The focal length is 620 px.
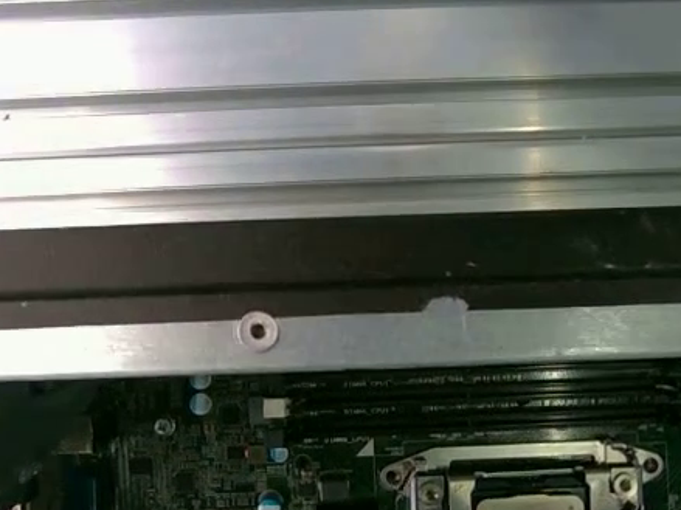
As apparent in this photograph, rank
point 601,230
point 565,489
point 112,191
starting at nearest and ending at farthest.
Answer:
point 601,230
point 565,489
point 112,191

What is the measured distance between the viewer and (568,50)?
26.2 centimetres

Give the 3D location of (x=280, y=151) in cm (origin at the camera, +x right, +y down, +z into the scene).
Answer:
(-2.5, -4.3, 25.7)

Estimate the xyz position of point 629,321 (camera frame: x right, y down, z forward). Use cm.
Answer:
(3.5, 0.8, 7.6)

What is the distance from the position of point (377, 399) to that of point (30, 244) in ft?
0.539

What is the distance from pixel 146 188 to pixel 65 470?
0.114 metres

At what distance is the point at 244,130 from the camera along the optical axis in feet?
0.838

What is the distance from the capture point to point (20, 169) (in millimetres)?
250

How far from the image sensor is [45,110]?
0.250 meters

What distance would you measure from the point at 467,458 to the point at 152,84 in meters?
0.191

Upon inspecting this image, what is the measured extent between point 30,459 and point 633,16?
10.83 inches

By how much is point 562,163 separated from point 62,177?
0.682ft

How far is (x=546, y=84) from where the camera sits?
262mm

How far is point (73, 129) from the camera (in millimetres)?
251

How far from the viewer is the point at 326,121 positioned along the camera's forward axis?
257mm

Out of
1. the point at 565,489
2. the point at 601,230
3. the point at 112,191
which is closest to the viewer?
the point at 601,230

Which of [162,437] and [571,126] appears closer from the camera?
[162,437]

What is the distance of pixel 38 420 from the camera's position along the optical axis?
14.2 centimetres

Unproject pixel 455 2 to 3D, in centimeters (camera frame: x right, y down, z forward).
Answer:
(4.7, -10.4, 26.0)

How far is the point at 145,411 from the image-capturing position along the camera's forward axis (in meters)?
0.217

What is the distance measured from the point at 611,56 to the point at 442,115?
7.4cm

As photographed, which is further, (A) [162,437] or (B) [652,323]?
(A) [162,437]

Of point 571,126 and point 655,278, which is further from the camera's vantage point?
point 571,126
